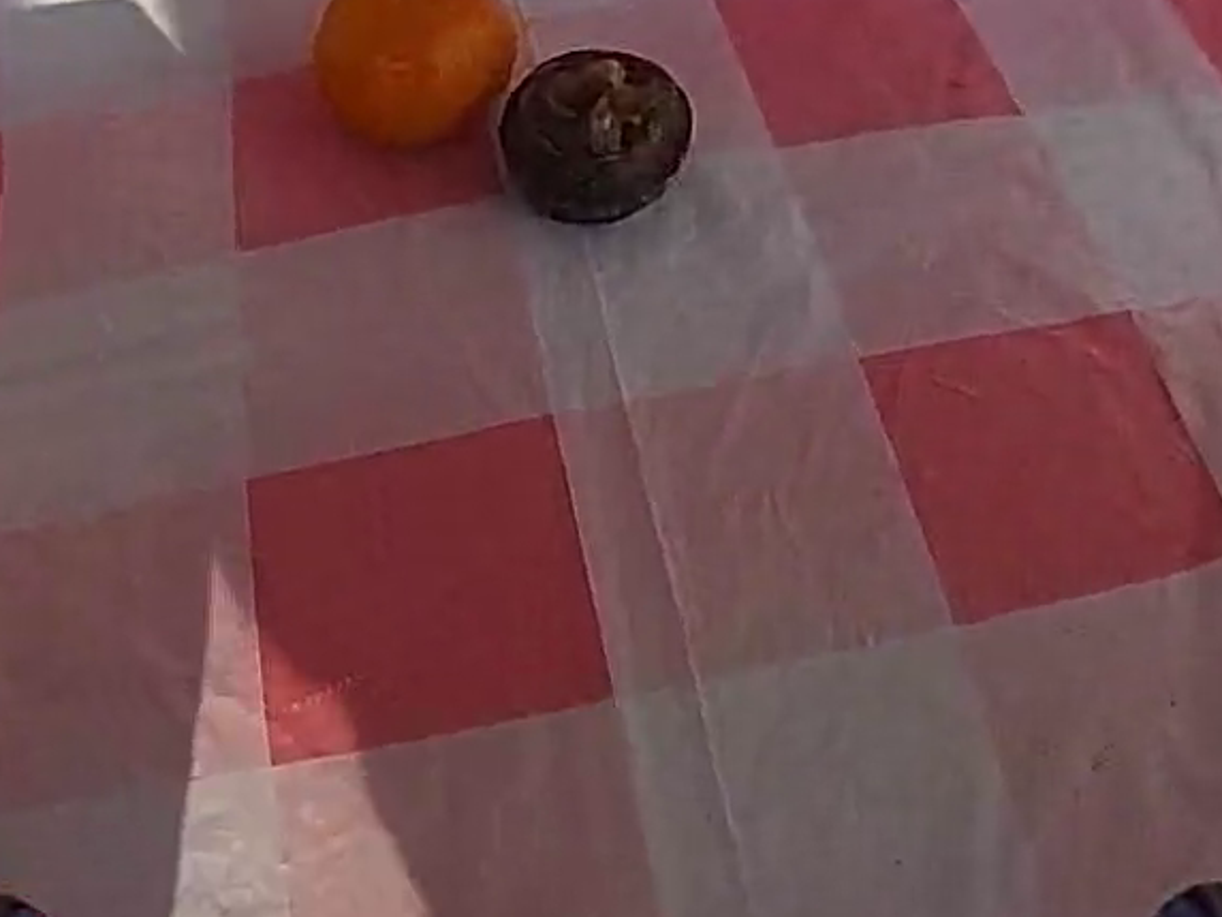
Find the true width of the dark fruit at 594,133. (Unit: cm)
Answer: ~3.8 cm
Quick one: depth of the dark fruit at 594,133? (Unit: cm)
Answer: ~24.2 cm
